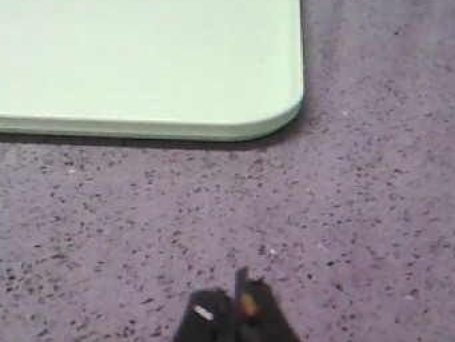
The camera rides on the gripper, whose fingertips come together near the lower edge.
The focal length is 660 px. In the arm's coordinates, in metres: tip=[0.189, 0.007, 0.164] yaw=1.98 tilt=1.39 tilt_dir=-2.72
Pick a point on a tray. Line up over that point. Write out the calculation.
Tray: pixel (30, 40)
Going straight down, the gripper lands: below the image
Error right in the image: about -0.117 m
Error up in the image: about 0.278 m
Image right, in the arm's axes = (cos(yaw), sin(yaw)) = (cos(1.98), sin(1.98)) = (-0.398, 0.917)
Image up, in the arm's axes = (-sin(yaw), cos(yaw)) = (-0.917, -0.398)
Move = error right * image right + error up * image up = -0.117 * (-0.398, 0.917) + 0.278 * (-0.917, -0.398) = (-0.208, -0.218) m
Target = tip + move = (0.189, 0.007) + (-0.208, -0.218) = (-0.019, -0.211) m
Length of the move = sqrt((-0.208)^2 + (-0.218)^2) = 0.301 m
Lined up to begin with (within 0.02 m)? 0.301 >= 0.02, so no
